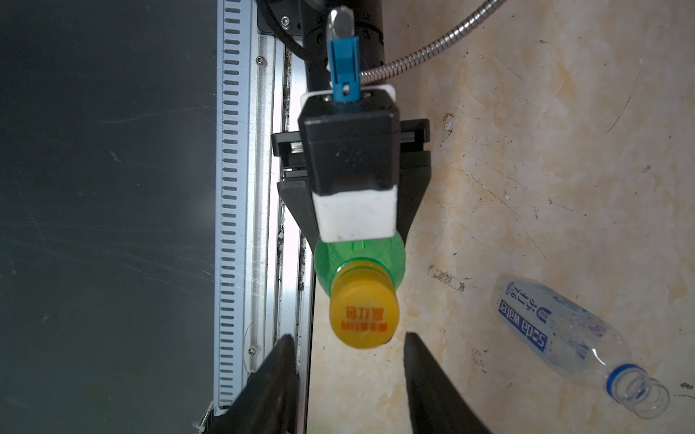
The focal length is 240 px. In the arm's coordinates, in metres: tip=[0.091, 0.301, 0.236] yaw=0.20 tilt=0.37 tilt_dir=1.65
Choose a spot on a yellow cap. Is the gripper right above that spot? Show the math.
Yellow cap: pixel (365, 312)
Where the gripper would land: (350, 344)
Gap right in the picture ≈ 0.006 m
Gap up in the picture ≈ 0.014 m
Picture right, in the arm's axes = (cos(yaw), sin(yaw)) = (cos(0.20), sin(0.20)) = (0.980, 0.199)
Picture up, in the arm's axes = (-sin(yaw), cos(yaw)) = (-0.199, 0.980)
Move = gap right × picture right + gap up × picture up = 0.006 × (0.980, 0.199) + 0.014 × (-0.199, 0.980) = (0.003, 0.015) m
Target = tip + move = (0.091, 0.301) + (0.003, 0.015) = (0.094, 0.316) m
Distance to move = √(0.003² + 0.015²) = 0.015 m
Lined up (within 0.02 m)? 0.015 < 0.02, so yes
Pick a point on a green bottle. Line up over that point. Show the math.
Green bottle: pixel (360, 268)
Where the gripper would land: (350, 344)
Gap right in the picture ≈ 0.005 m
Gap up in the picture ≈ 0.029 m
Picture right, in the arm's axes = (cos(yaw), sin(yaw)) = (cos(0.20), sin(0.20)) = (0.980, 0.199)
Picture up, in the arm's axes = (-sin(yaw), cos(yaw)) = (-0.199, 0.980)
Move = gap right × picture right + gap up × picture up = 0.005 × (0.980, 0.199) + 0.029 × (-0.199, 0.980) = (-0.001, 0.029) m
Target = tip + move = (0.091, 0.301) + (-0.001, 0.029) = (0.090, 0.330) m
Distance to move = √((-0.001)² + 0.029²) = 0.029 m
Lined up to begin with (within 0.02 m)? 0.029 ≥ 0.02, so no
